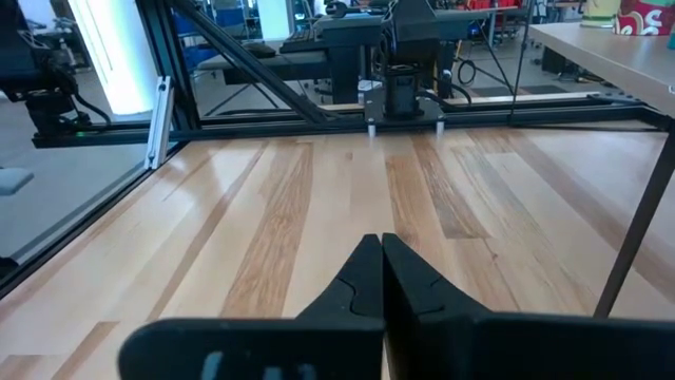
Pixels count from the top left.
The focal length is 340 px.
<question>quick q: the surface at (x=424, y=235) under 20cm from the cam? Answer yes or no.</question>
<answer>No.</answer>
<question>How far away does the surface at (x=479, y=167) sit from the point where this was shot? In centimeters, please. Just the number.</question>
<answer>42.4</answer>
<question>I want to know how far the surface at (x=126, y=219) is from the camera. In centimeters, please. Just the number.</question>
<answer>37.2</answer>
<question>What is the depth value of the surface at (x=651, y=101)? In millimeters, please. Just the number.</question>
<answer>171</answer>
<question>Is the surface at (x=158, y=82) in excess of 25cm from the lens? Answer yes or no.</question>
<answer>Yes.</answer>
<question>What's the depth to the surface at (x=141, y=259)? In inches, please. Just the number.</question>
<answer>12.1</answer>
